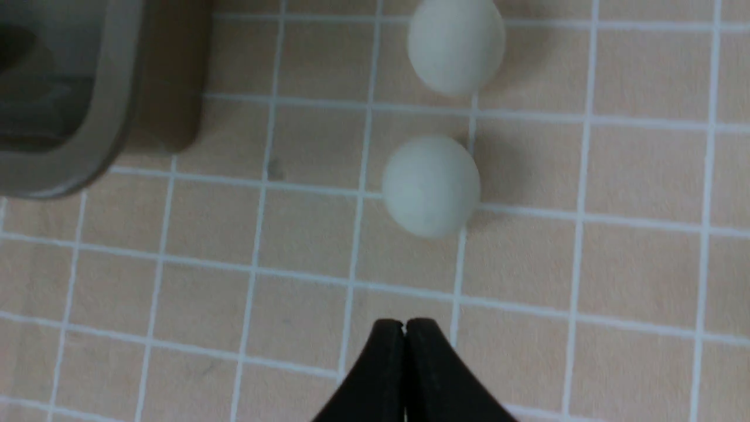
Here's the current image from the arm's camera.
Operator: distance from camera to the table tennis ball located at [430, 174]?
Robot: about 20.1 cm
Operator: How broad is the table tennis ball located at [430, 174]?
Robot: about 3.8 cm
